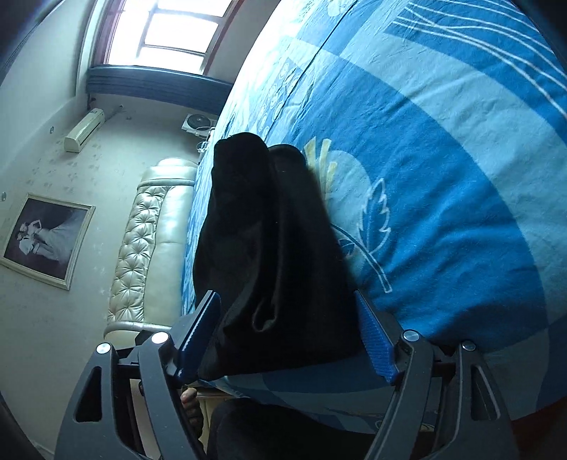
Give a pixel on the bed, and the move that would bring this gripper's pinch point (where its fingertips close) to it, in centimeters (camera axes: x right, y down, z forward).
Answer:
(442,149), offset (6.7, -7.5, -5.8)

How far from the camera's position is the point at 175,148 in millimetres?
2258

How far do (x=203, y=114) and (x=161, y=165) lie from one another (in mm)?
1271

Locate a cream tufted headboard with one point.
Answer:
(149, 243)

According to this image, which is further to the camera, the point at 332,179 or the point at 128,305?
the point at 128,305

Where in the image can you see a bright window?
(166, 32)

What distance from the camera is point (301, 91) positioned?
208mm

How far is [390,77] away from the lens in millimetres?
97

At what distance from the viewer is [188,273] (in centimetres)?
110.1

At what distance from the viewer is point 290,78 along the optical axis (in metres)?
0.26

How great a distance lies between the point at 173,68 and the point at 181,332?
3.47 m

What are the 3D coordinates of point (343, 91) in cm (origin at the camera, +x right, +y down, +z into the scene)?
(4.5, -11.6, 13.9)

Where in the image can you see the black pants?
(269, 255)

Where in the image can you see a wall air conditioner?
(84, 130)

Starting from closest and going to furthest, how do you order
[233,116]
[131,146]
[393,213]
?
[393,213] → [233,116] → [131,146]

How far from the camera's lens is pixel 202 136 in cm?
240.4

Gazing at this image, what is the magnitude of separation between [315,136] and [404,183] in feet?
0.35

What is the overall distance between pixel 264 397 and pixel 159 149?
277.1 centimetres

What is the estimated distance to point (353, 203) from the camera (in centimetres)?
12.1

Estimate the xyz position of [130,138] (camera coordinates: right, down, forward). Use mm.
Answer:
(-2001, -1258, 2021)

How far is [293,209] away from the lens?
0.14m

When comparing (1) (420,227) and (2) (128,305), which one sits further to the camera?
(2) (128,305)
